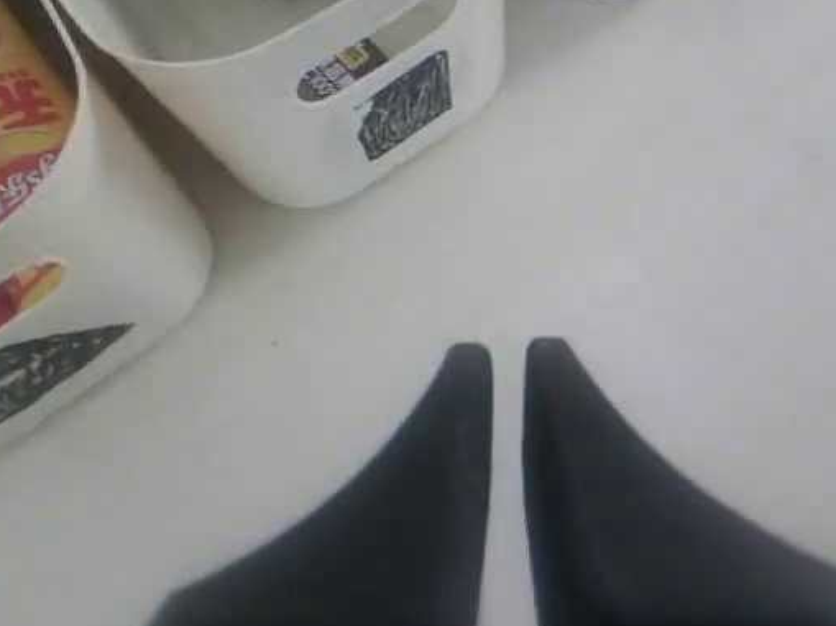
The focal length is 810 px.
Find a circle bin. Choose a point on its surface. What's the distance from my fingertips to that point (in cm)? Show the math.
Where the fingertips would meet: pixel (515, 435), depth ≈ 12.0 cm
Circle bin: pixel (312, 115), depth ≈ 34.0 cm
Ahead = object depth − fingertip depth = 34.0 − 12.0 = 22.0 cm
Right of the fingertips ≈ -8.2 cm
Down from the fingertips ≈ -7.6 cm
Straight-line distance = √(ahead² + right² + down²) = √(22.0² + (-8.2)² + (-7.6)²) = 24.7 cm
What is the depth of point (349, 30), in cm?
30.8
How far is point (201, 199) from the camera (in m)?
0.42
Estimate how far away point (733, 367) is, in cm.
36.5
